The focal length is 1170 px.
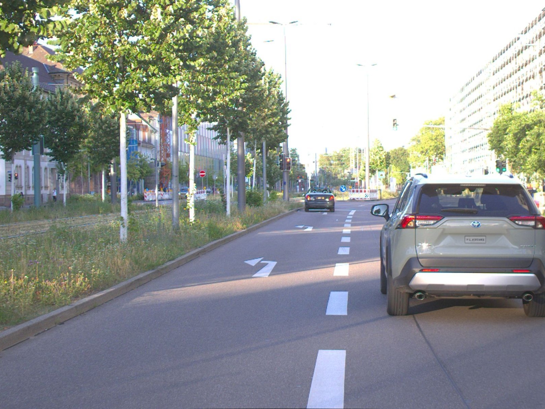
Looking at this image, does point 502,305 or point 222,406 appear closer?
point 222,406

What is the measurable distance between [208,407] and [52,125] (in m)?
47.5

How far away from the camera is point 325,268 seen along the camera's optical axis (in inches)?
816

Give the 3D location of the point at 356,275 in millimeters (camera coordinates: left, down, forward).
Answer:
(-1404, 1177, 19437)

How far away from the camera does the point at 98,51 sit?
22369 mm

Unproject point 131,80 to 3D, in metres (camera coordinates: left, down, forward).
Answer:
(2.79, -2.45, 23.13)

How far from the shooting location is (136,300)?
15.2 m

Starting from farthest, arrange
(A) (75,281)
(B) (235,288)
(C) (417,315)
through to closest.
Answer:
(B) (235,288) > (A) (75,281) > (C) (417,315)

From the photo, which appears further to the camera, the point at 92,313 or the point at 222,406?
the point at 92,313

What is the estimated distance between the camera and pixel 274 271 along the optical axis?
2025 cm

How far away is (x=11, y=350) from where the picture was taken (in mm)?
10566

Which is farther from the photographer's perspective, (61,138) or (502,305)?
(61,138)

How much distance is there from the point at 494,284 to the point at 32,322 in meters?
4.71

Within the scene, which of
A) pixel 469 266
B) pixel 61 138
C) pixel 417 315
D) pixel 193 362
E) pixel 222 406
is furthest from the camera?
pixel 61 138

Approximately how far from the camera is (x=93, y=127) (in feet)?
210

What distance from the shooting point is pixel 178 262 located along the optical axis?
1984 centimetres

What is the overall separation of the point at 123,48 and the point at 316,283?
7.42 metres

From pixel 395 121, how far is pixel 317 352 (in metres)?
68.6

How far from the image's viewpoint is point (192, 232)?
28015 mm

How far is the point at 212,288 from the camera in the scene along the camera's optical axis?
17.0 m

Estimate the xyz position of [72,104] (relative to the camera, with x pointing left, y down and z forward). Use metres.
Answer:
(10.88, -5.38, 63.41)

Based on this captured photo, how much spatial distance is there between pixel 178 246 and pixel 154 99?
2.95 meters

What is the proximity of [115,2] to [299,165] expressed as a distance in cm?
5684
